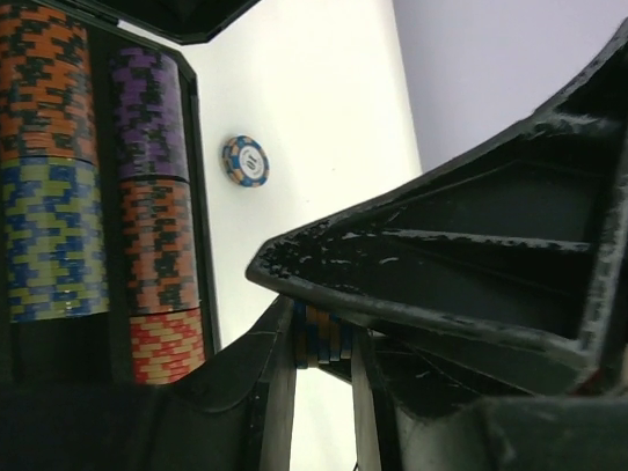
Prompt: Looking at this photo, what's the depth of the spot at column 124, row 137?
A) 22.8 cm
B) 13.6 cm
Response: A) 22.8 cm

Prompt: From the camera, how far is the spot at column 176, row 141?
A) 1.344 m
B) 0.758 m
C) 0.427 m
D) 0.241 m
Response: D) 0.241 m

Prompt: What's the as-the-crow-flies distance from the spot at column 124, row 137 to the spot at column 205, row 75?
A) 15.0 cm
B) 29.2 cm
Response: A) 15.0 cm

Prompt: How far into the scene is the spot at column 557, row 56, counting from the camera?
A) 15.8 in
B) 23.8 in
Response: B) 23.8 in

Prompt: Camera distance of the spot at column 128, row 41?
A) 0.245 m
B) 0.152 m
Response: A) 0.245 m

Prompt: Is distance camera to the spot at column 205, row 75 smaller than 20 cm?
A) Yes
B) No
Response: B) No

